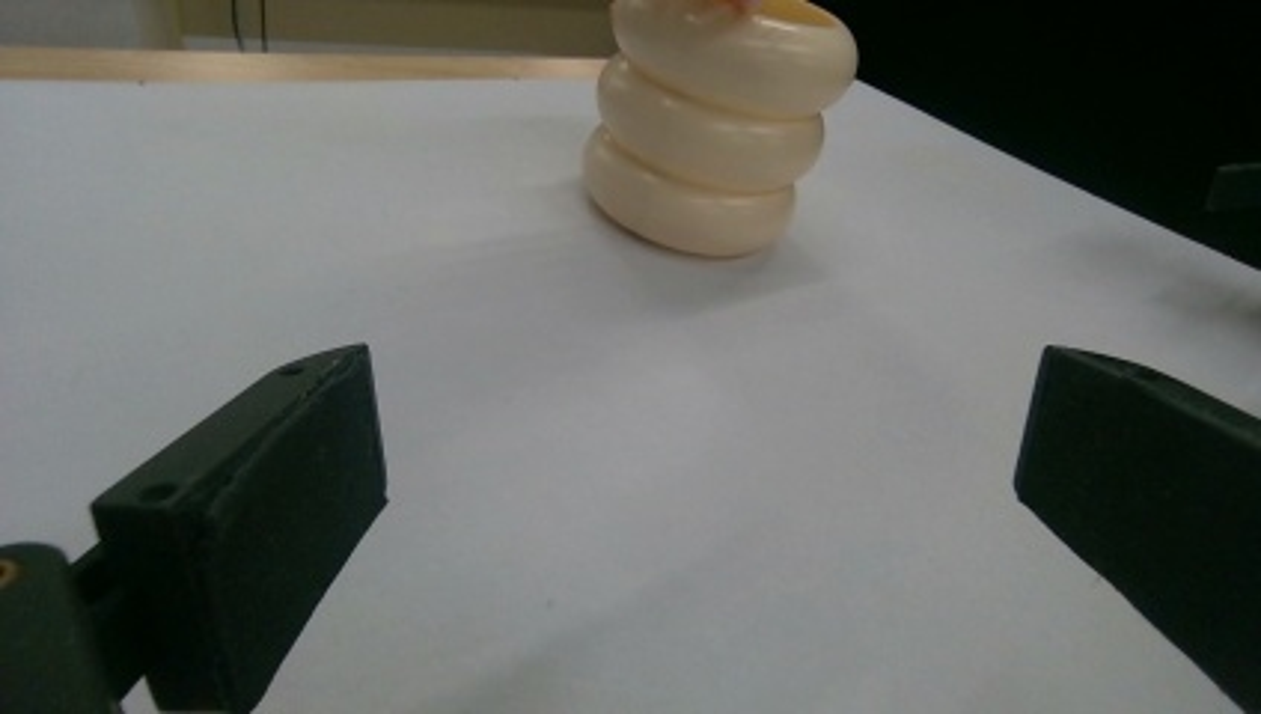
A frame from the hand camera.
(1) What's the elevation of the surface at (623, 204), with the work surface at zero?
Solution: about 1.6 centimeters
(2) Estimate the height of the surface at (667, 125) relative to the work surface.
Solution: about 5.5 centimeters
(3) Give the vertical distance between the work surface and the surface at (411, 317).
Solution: about 0.0 centimeters
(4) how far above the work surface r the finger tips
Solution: about 7.2 centimeters
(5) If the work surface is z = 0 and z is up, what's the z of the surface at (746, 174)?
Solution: about 4.4 centimeters
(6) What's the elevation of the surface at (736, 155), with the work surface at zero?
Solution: about 5.2 centimeters
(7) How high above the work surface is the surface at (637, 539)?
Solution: about 0.0 centimeters
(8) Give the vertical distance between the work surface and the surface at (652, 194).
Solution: about 2.6 centimeters
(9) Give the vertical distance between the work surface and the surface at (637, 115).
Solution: about 5.3 centimeters
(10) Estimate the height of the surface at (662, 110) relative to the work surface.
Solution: about 5.9 centimeters
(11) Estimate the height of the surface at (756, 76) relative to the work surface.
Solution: about 8.2 centimeters
